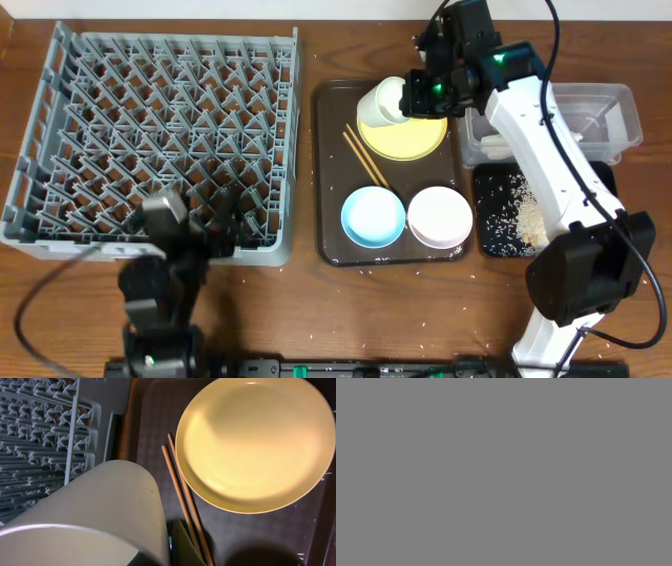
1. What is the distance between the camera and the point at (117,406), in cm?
30.2 cm.
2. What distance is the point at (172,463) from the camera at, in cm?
28.7 cm.
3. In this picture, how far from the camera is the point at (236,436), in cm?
24.5 cm.
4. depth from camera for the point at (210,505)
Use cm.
26.9 cm.
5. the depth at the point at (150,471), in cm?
30.7 cm.
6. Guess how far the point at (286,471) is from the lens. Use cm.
22.2 cm.
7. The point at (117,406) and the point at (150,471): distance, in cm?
12.8 cm.
